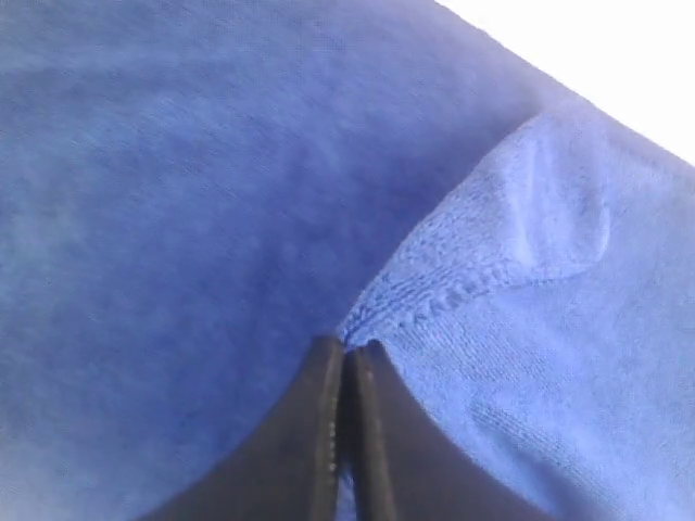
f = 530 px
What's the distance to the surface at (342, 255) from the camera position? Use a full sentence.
The range from the camera to the surface at (342, 255) is 227 mm.
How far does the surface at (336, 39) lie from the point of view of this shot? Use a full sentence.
Relative to the camera, the surface at (336, 39) sits at a depth of 242 mm.
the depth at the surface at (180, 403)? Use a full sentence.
The surface at (180, 403) sits 217 mm from the camera.
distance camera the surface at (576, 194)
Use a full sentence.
Relative to the camera, the surface at (576, 194) sits at a depth of 223 mm.
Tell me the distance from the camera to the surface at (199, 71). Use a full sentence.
The surface at (199, 71) sits 240 mm from the camera.
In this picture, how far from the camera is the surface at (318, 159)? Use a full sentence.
Seen from the camera, the surface at (318, 159) lies at a depth of 235 mm.
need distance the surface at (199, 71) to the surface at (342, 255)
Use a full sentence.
The distance of the surface at (199, 71) from the surface at (342, 255) is about 105 mm.
